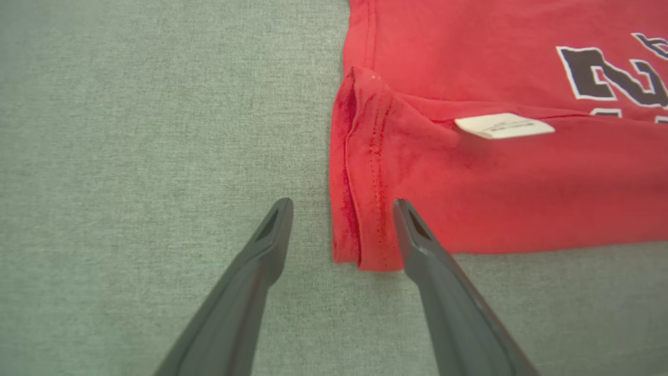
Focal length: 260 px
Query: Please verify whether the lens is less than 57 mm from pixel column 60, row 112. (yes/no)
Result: no
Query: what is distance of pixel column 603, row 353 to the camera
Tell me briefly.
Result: Maybe 111 mm.
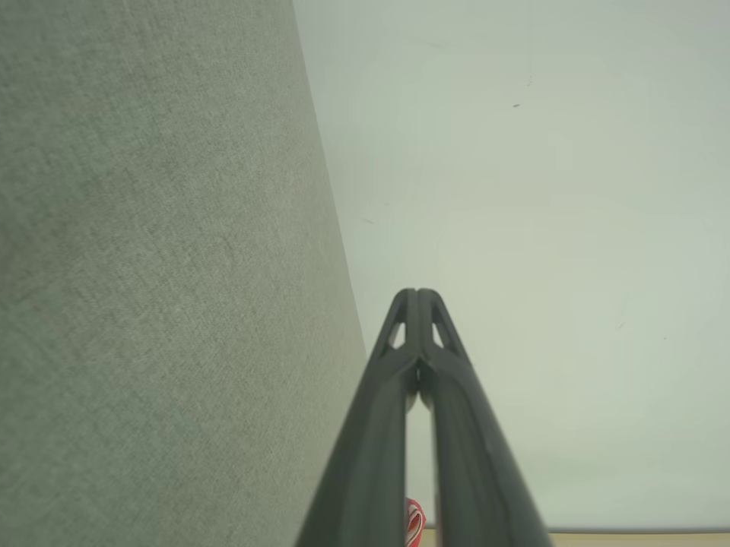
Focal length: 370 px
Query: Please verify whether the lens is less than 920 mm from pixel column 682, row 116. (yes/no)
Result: yes
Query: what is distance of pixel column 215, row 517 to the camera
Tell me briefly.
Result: Maybe 205 mm.
